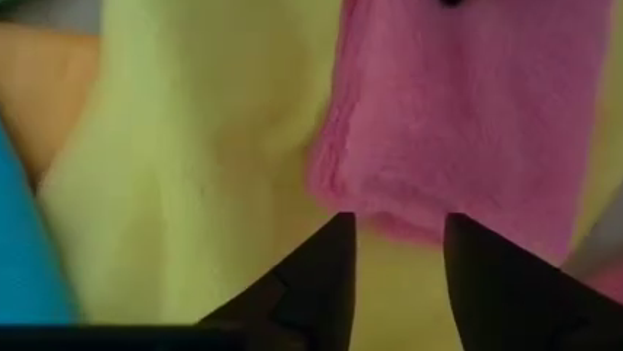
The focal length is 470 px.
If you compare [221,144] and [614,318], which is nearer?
[614,318]

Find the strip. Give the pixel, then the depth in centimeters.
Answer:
[219, 169], 15.3 centimeters

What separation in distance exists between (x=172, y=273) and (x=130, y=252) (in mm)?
20

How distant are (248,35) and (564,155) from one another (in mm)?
112

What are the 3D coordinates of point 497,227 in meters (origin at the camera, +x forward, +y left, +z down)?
(0.138, -0.057, 0.016)

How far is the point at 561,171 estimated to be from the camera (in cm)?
13.8

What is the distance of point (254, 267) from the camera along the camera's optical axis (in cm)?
14.9

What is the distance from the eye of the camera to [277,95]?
0.164 meters

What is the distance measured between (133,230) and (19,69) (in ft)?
0.328

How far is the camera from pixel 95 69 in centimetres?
19.6

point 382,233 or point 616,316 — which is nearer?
point 616,316

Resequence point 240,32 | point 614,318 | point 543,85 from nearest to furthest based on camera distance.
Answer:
1. point 614,318
2. point 543,85
3. point 240,32

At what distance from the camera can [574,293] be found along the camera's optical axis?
0.212ft

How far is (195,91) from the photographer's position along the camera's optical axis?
15.6cm

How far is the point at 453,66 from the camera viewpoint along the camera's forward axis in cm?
13.7

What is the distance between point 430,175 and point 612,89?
75 mm

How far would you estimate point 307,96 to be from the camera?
167mm

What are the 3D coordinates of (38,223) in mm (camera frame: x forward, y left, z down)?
(172, 92, 16)
